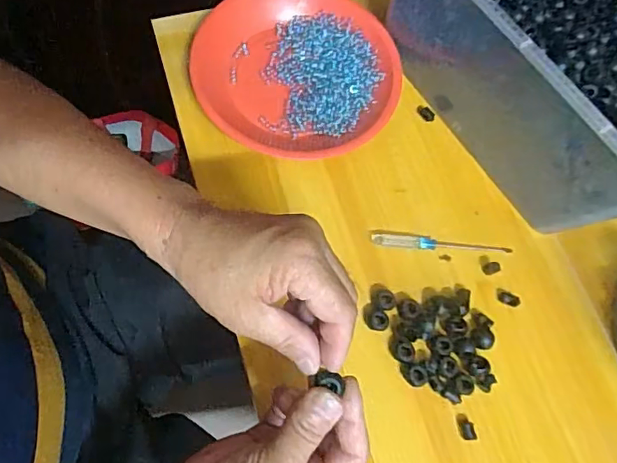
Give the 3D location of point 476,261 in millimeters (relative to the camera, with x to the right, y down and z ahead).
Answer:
(142, 25, 494)

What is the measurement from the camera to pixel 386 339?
0.454m

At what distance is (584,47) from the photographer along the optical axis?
50.9 centimetres

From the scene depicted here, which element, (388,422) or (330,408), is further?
(388,422)

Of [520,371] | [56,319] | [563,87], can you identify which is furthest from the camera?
[520,371]

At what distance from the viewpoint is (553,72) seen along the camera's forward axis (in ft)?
1.283

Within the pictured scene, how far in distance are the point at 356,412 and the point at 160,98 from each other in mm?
489

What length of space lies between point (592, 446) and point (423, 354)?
146 mm

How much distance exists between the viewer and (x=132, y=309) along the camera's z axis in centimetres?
46.3

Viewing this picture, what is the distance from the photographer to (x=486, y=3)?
1.333ft

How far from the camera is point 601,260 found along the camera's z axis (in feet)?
1.723

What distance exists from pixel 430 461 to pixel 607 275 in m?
0.235

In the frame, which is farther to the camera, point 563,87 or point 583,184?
point 583,184

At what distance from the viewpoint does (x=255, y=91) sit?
50.1 cm

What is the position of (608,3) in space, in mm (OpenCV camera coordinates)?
(296, -233, 577)

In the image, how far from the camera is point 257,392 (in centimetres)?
41.7

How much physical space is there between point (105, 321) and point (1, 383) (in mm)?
156

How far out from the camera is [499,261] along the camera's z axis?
0.498 meters

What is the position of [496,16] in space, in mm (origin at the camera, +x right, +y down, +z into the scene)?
(135, -159, 405)

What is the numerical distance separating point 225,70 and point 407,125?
189 millimetres

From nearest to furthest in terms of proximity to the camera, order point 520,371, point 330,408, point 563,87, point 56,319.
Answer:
point 330,408 < point 563,87 < point 56,319 < point 520,371

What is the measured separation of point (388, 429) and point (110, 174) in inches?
11.60
